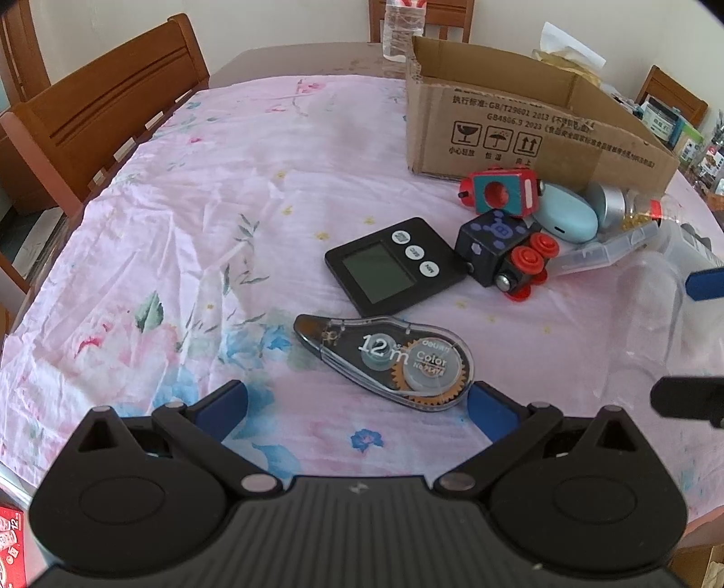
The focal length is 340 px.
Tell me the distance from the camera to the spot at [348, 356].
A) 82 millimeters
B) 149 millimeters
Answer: B
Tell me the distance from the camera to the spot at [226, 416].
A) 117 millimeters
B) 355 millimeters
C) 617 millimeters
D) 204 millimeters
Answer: A
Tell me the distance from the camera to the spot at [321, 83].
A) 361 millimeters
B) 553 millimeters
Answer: A
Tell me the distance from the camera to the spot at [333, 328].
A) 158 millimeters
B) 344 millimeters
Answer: A
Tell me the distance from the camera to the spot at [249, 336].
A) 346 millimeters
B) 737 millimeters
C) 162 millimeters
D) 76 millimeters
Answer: C
